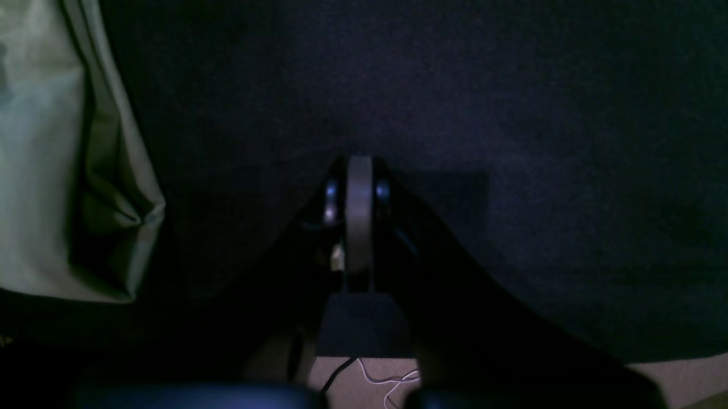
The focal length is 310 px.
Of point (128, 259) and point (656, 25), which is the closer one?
point (656, 25)

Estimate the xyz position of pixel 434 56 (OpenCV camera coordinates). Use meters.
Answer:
(0.031, -0.067, 0.140)

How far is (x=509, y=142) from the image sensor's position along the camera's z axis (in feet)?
0.476

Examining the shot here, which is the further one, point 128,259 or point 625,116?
point 128,259

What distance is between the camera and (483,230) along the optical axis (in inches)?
6.27

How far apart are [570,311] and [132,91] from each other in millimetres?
265

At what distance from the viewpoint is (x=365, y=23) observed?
14.1 cm

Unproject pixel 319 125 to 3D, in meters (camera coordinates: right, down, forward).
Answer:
(-0.023, -0.040, 0.158)

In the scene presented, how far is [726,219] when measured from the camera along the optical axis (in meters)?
0.138

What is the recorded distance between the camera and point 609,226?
0.148 metres

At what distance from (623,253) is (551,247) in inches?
1.28

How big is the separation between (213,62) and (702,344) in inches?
11.41

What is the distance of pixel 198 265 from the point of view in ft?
0.650

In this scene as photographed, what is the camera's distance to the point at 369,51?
0.144 m

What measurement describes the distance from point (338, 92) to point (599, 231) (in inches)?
5.63

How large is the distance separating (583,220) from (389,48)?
123mm

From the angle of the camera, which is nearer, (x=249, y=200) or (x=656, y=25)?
(x=656, y=25)

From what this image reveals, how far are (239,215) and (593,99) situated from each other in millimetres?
186

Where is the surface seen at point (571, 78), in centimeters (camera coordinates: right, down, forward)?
(8.9, -5.4, 13.3)

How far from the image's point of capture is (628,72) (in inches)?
5.07

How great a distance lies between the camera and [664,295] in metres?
0.153
